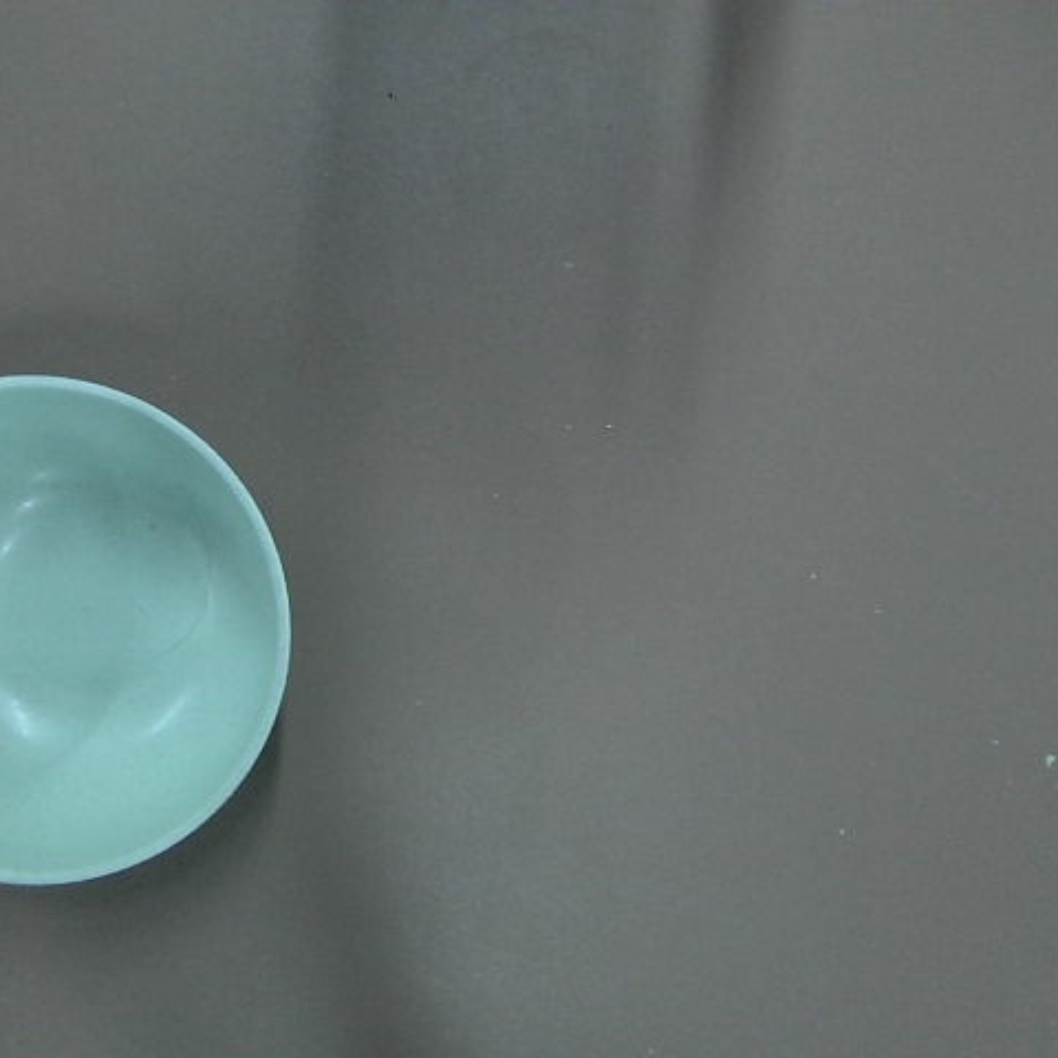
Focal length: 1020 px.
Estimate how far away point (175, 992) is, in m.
0.329
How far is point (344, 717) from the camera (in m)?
0.329
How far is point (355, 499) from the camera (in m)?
0.328
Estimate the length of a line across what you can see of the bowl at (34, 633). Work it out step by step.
Physical size ~ 13.4 cm
Edge pixels: (33, 378), (33, 882)
Size in the image = 882 - 378 = 504 px
